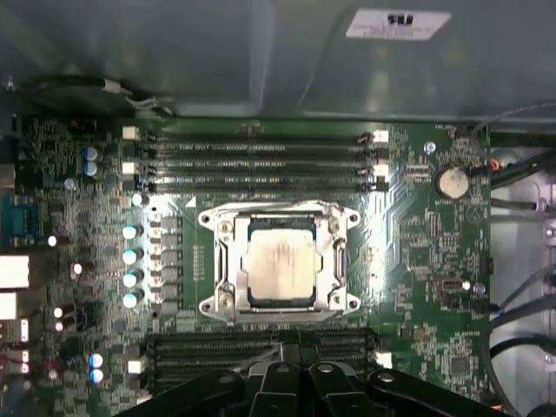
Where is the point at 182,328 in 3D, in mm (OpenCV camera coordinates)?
(-61, 74, 218)

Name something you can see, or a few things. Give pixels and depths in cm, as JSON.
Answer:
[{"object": "green motherboard", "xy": [417, 261], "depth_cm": 23.0}, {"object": "cpu", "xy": [280, 263], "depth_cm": 21.4}]

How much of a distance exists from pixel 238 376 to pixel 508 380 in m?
0.243

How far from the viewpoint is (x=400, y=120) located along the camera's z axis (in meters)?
0.225

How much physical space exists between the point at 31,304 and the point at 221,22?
0.187 m

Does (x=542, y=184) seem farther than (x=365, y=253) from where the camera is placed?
Yes

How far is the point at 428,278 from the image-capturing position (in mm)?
231

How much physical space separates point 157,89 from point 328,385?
161 millimetres

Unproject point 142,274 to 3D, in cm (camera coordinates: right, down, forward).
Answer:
(-8.5, 3.9, 21.6)

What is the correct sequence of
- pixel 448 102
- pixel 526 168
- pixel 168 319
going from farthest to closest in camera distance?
pixel 526 168 > pixel 168 319 > pixel 448 102

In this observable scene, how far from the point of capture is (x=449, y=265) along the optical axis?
23.2 centimetres

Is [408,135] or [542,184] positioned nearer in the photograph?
[408,135]

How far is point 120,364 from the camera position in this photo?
0.215 metres

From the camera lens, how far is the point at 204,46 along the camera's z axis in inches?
5.22

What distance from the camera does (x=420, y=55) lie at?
135mm

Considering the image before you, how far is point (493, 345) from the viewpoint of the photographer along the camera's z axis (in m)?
0.245

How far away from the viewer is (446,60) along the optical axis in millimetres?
139

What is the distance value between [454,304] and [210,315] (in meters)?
0.162
